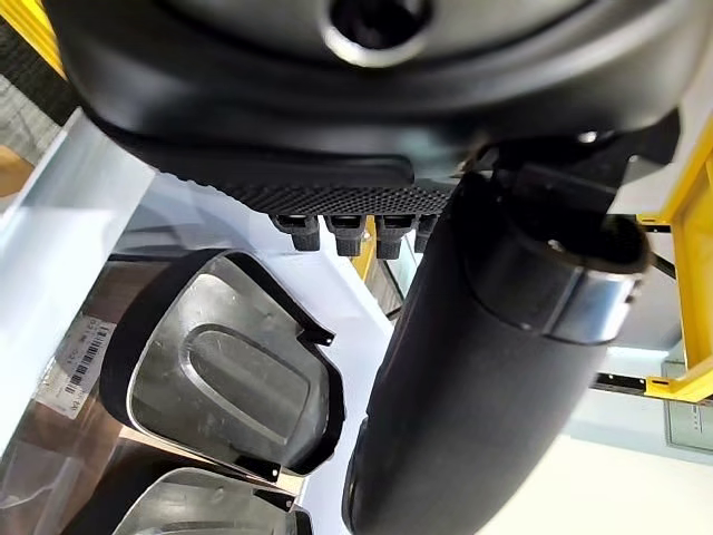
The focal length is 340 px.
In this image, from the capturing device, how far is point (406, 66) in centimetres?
4.5

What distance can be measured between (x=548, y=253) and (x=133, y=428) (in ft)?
0.84

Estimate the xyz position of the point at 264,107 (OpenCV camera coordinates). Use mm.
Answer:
(-16, -27, 51)

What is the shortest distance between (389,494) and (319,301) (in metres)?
0.29

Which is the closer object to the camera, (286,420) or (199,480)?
(199,480)

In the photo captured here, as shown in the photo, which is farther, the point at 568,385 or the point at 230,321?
the point at 230,321

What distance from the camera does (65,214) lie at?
0.14 metres

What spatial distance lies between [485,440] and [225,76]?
0.08 metres

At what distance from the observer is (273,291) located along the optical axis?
30.1 cm

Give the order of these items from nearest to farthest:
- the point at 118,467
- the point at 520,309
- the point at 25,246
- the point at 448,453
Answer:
the point at 520,309 < the point at 448,453 < the point at 25,246 < the point at 118,467

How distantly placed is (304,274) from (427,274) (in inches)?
10.84

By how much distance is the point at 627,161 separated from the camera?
48 mm

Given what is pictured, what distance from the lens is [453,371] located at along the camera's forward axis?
0.07 meters

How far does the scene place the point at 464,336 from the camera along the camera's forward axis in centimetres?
6.5

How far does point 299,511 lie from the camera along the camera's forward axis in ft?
1.30

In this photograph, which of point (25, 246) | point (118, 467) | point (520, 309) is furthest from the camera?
point (118, 467)

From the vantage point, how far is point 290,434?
0.34 m

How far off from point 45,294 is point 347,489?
0.14 meters

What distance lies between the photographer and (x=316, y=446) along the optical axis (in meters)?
0.38

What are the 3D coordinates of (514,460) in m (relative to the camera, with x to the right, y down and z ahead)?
(0.032, 0.041, 0.076)

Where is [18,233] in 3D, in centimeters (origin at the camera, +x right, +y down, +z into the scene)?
(-14.0, -1.9, 13.1)

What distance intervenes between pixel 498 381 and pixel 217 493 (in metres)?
0.29

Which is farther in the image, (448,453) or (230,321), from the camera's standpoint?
(230,321)
